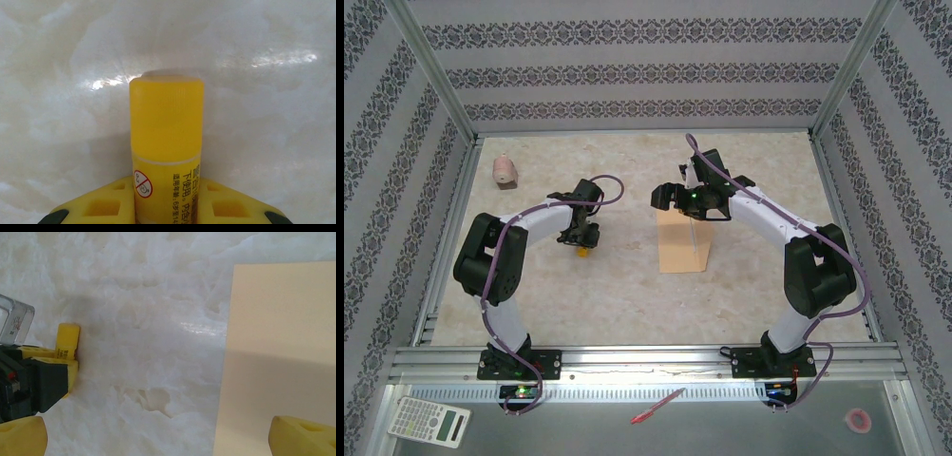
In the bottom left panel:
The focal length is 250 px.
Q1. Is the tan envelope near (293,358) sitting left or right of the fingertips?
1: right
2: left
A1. 1

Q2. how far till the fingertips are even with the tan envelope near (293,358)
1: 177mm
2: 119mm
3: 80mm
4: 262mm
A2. 3

